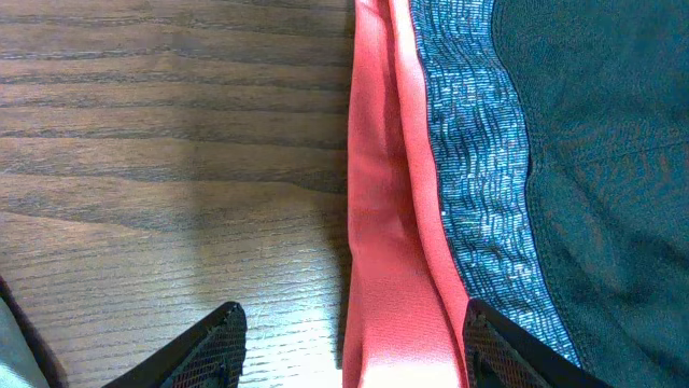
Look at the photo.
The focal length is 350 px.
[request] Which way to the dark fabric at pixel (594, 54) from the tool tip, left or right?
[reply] right
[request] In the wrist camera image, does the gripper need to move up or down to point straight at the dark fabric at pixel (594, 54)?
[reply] up
